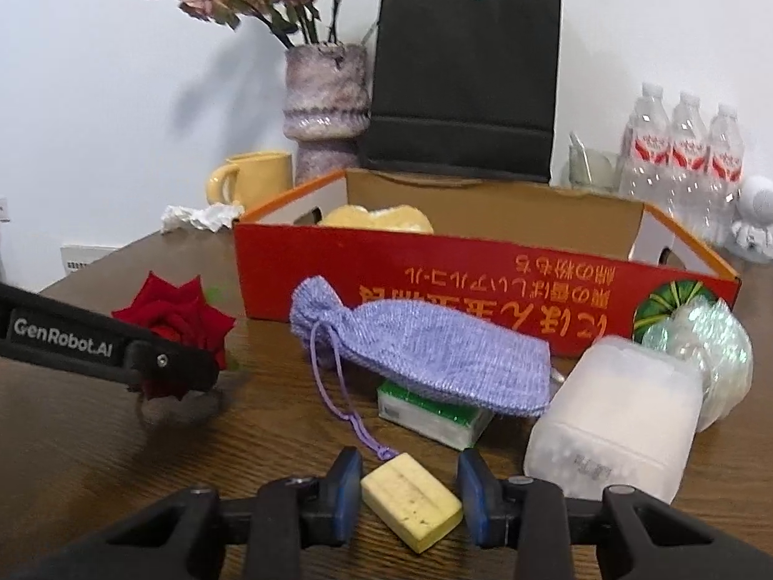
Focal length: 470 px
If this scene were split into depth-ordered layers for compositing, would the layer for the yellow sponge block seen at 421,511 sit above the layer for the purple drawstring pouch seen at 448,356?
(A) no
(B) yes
B
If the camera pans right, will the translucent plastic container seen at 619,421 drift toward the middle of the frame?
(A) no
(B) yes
B
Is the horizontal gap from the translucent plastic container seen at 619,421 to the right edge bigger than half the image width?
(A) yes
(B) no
B
